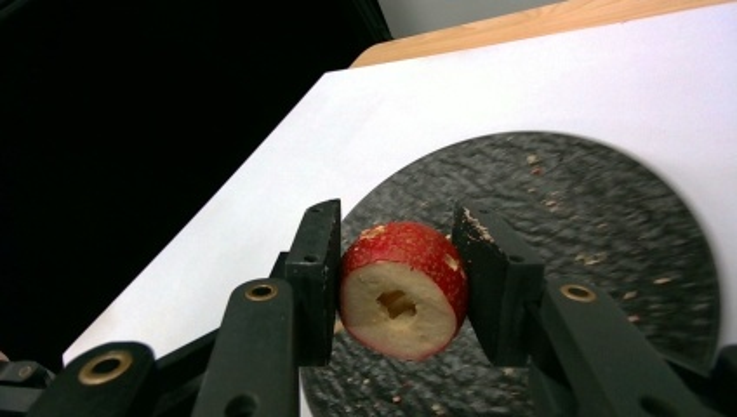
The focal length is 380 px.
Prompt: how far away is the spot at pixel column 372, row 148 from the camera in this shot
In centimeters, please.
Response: Maybe 37.3 cm.

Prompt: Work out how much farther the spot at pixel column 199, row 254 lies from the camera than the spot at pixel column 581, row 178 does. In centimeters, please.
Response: 23.0 cm.

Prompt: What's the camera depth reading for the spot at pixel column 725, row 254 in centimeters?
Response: Approximately 16.1 cm.

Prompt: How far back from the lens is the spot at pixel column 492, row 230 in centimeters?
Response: It's 8.7 cm away.

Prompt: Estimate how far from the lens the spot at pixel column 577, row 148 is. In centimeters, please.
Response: It's roughly 21.1 cm from the lens.

